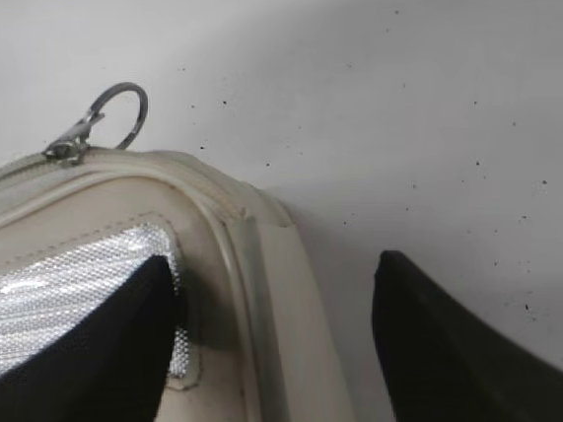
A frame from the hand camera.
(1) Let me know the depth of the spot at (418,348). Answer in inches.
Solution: 3.6in
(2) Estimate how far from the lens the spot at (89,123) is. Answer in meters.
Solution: 0.275m
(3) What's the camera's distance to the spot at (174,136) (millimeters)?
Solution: 263mm
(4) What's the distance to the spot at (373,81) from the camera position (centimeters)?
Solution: 23.8cm
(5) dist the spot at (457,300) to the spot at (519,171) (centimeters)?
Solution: 6.4cm
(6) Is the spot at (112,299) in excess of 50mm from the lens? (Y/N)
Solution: Y
